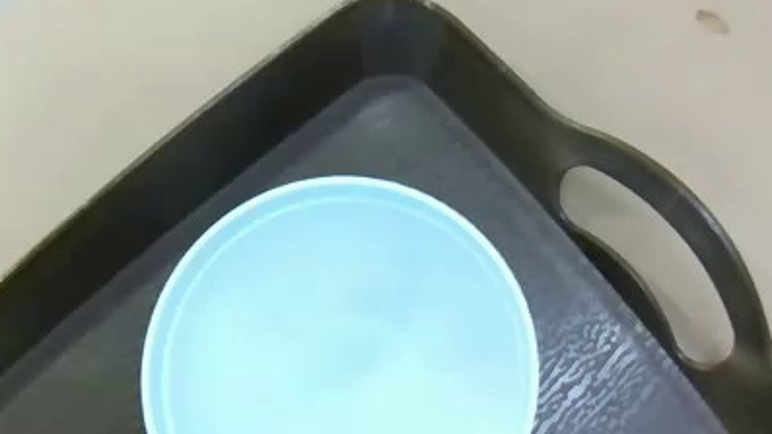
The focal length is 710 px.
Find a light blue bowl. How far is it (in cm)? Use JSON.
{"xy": [343, 359], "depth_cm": 19.2}
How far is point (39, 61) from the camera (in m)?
0.296
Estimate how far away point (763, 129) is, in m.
0.235
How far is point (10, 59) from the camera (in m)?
0.299
